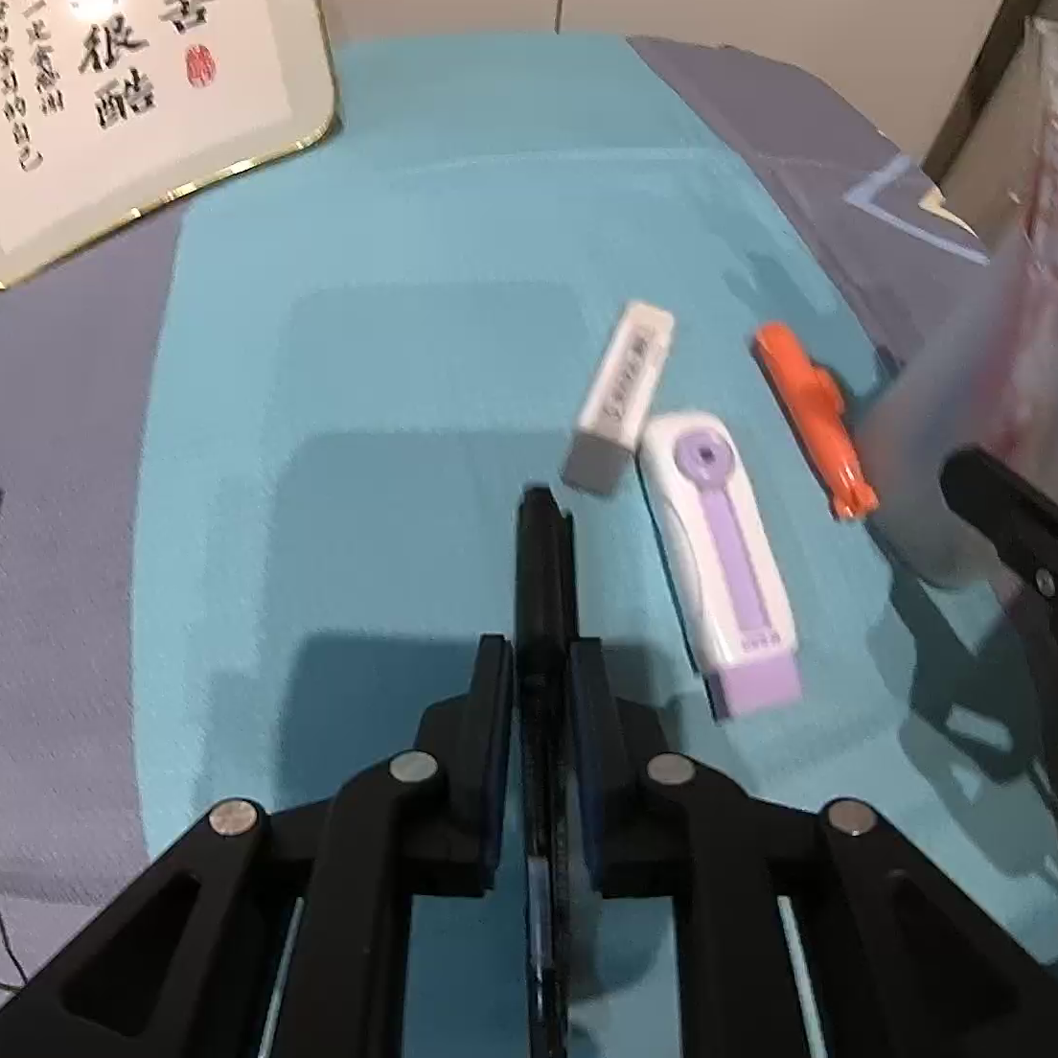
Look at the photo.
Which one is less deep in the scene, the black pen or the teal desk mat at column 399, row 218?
The black pen.
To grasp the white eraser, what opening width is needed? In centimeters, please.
Roughly 1.7 cm.
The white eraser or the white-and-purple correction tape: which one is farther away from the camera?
The white eraser.
